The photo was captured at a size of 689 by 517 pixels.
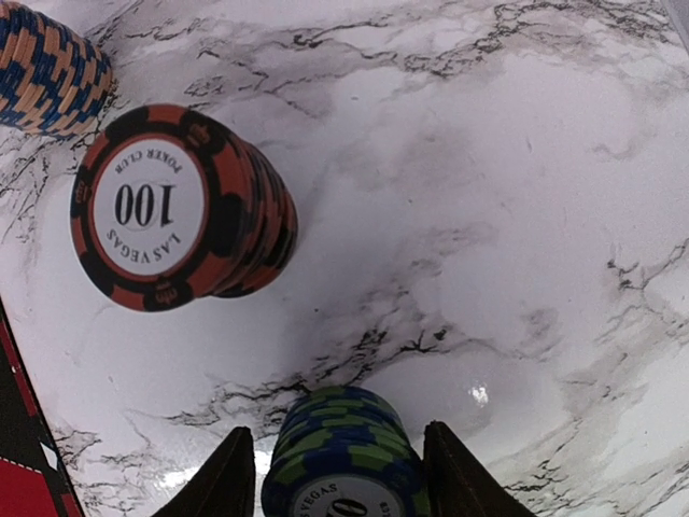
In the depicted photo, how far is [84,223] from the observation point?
6.4 centimetres

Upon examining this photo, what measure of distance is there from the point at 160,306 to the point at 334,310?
56 millimetres

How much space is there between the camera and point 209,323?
112mm

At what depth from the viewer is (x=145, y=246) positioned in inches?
2.46

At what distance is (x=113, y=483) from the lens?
0.119 m

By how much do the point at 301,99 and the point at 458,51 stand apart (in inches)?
2.09

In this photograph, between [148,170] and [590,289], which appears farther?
[590,289]

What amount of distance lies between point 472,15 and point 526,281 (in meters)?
0.090

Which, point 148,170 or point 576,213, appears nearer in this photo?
point 148,170

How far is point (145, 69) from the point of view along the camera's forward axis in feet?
0.361

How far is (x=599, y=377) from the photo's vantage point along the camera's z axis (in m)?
0.104

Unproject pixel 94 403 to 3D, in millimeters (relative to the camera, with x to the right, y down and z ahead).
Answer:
(-95, 58, 117)

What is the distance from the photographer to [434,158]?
0.105 metres

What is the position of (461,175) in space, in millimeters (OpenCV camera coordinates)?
(37, -24, 105)

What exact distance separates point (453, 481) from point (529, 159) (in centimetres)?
9.3

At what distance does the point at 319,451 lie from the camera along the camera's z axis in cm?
7.5

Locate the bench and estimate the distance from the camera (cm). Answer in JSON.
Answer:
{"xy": [517, 215], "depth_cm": 10.4}
